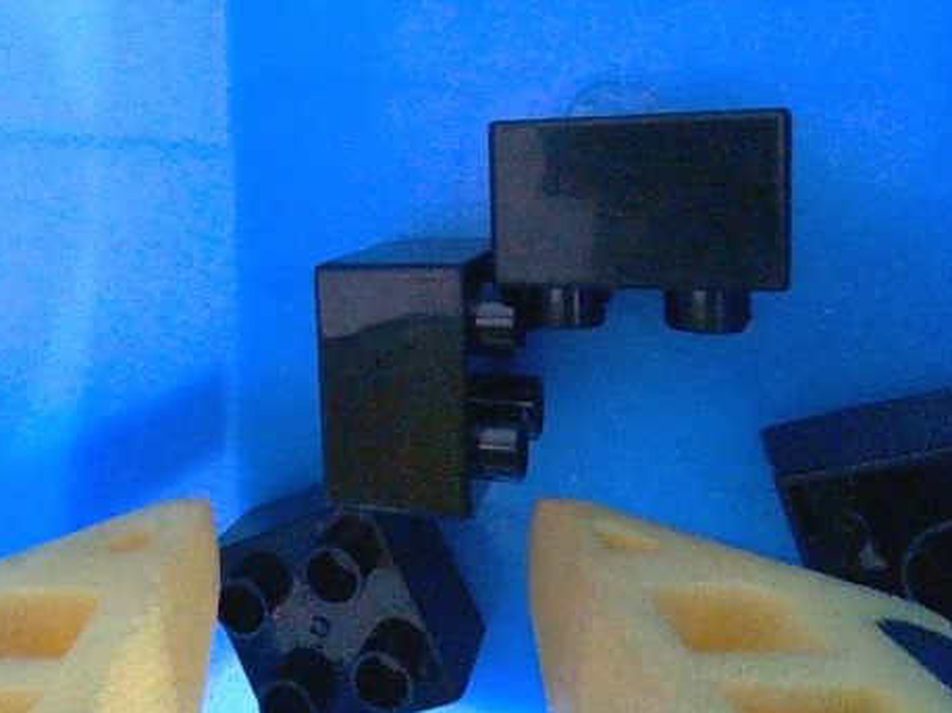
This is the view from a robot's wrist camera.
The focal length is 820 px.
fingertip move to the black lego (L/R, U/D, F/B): 0.3 cm to the left, 3.2 cm down, 1.4 cm forward.
